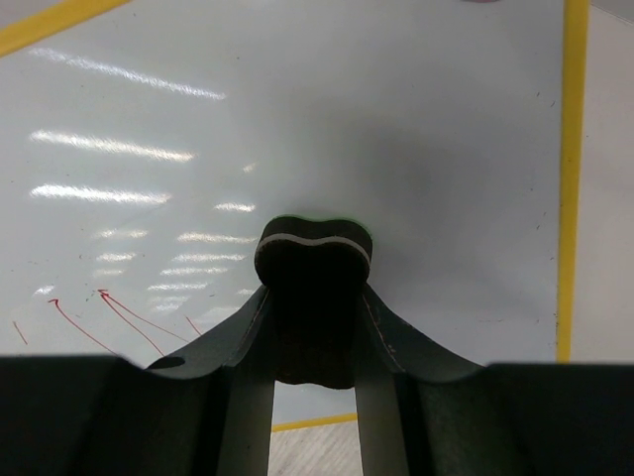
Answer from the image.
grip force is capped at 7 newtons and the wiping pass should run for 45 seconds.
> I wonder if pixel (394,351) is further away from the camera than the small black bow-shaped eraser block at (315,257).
No.
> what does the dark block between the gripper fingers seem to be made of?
looks like foam or felt
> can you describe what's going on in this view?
a black gripper is holding a dark, curvy block with a pale stripe over a shiny white board. the board has yellow edging, some red pen strokes at the lower left and bright light reflections on its left side.
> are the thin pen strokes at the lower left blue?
no, they're red
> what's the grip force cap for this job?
the grip force is capped at 7 newtons.
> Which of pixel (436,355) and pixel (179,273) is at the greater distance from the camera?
pixel (179,273)
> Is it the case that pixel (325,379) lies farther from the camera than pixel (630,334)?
No.
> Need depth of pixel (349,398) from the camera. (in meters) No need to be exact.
0.22
